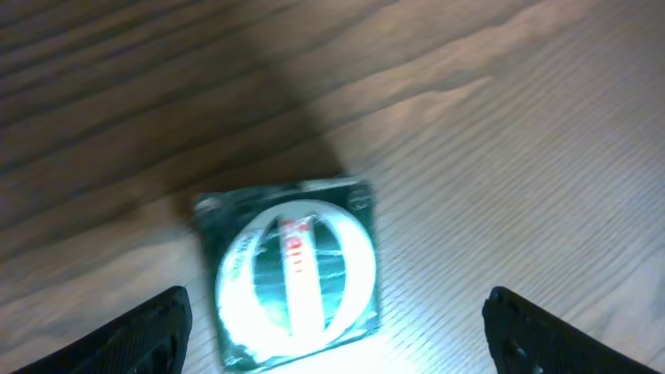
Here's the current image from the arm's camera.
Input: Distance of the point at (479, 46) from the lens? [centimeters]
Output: The camera is 16.0cm from the point at (479, 46).
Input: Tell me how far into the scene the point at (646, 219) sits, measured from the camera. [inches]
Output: Around 8.7in.
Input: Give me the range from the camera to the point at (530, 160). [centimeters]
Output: Approximately 18.0cm.
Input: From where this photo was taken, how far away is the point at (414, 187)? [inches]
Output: Its depth is about 6.2in.
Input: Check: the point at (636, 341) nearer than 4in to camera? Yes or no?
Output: No
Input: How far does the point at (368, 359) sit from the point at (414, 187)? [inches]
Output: Straight line: 3.4in.
